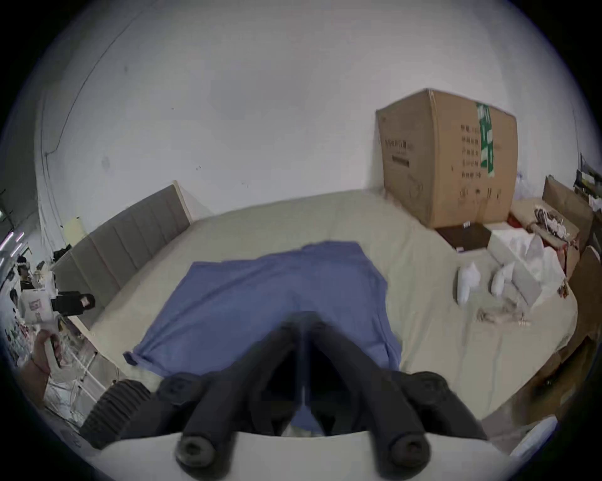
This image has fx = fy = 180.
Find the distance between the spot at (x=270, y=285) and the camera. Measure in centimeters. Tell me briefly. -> The estimated depth of the spot at (x=270, y=285) from the camera is 48.4 centimeters.
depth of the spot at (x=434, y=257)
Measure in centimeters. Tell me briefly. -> Looking through the camera, the spot at (x=434, y=257) is about 43.0 centimeters away.
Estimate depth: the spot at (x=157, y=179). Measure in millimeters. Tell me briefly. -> The camera is separated from the spot at (x=157, y=179) by 1151 millimeters.
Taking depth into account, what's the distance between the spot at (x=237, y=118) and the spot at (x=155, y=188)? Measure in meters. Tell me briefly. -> The distance separating the spot at (x=237, y=118) and the spot at (x=155, y=188) is roughly 0.987 meters.
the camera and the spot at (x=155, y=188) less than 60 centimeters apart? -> No
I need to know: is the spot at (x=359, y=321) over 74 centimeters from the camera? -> No
